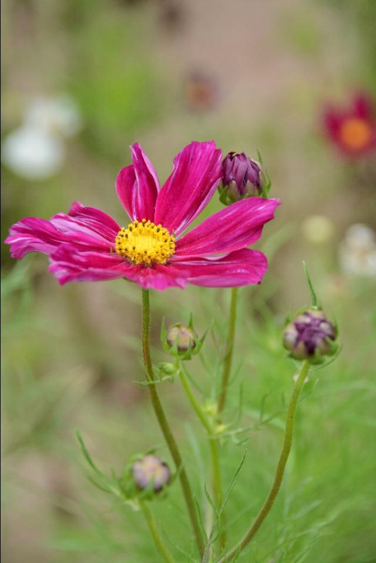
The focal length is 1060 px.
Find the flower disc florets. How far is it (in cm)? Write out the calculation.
Location: (145, 243)
Edge pixels: (115, 239), (174, 246)
Size in the image = √((174 − 115)² + (246 − 239)²) = 59 px
True size ≈ 1.7 cm
Depth = focal length × true size ÷ size in the image = 1060 × 1.7 ÷ 59 = 30.5 cm
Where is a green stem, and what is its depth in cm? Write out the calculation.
Location: (163, 418)
Edge pixels: (142, 291), (201, 554)
Size in the image = √((201 − 142)² + (554 − 291)²) = 270 px
True size ≈ 7.0 cm
Depth = focal length × true size ÷ size in the image = 1060 × 7.0 ÷ 270 = 27.5 cm
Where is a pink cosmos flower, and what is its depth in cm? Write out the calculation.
Location: (155, 230)
Edge pixels: (7, 242), (271, 218)
Size in the image = √((271 − 7)² + (242 − 218)²) = 265 px
True size ≈ 7.3 cm
Depth = focal length × true size ÷ size in the image = 1060 × 7.3 ÷ 265 = 29.2 cm
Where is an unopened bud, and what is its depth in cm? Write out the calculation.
Location: (310, 336)
Edge pixels: (284, 345), (335, 327)
Size in the image = √((335 − 284)² + (345 − 327)²) = 54 px
True size ≈ 1.3 cm
Depth = focal length × true size ÷ size in the image = 1060 × 1.3 ÷ 54 = 25.5 cm
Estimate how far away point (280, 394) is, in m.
0.396
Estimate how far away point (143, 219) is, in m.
0.307
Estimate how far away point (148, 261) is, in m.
0.294
